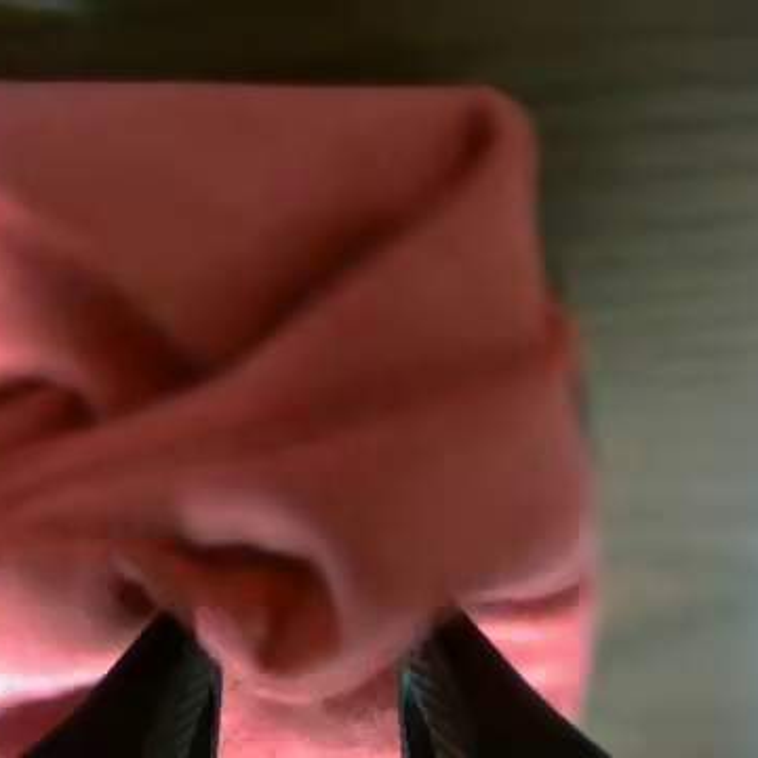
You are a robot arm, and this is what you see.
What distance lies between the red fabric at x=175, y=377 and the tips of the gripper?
roughly 3.9 centimeters

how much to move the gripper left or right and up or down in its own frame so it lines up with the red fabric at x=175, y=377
1.6 centimeters left; 3.5 centimeters up

